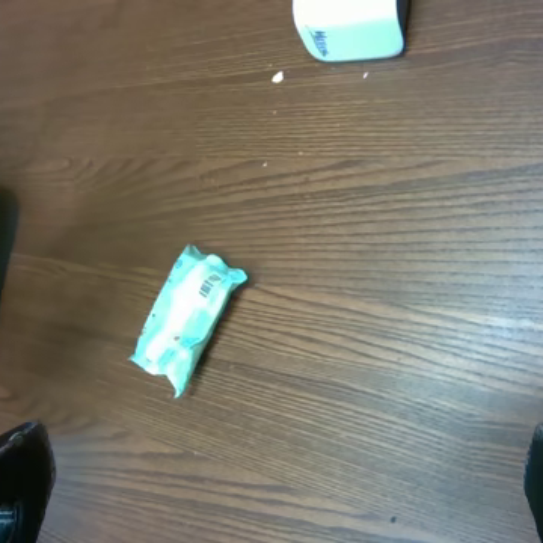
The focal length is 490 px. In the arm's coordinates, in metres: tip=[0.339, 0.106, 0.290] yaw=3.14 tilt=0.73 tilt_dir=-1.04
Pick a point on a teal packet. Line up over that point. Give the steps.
Teal packet: pixel (202, 284)
Spot straight below the gripper: (455, 382)
Offset right in the picture ~ -0.209 m
Offset up in the picture ~ 0.083 m
Picture right, in the arm's axes = (cos(yaw), sin(yaw)) = (cos(3.14), sin(3.14)) = (-1.000, 0.002)
Picture up, in the arm's axes = (-sin(yaw), cos(yaw)) = (-0.002, -1.000)
Move = offset right * picture right + offset up * picture up = -0.209 * (-1.000, 0.002) + 0.083 * (-0.002, -1.000) = (0.209, -0.083) m
New position = tip + move = (0.339, 0.106) + (0.209, -0.083) = (0.548, 0.023) m
Length of the move = sqrt(0.209**2 + (-0.083)**2) = 0.225 m
Already lined up (within 0.02 m)? 0.225 >= 0.02, so no
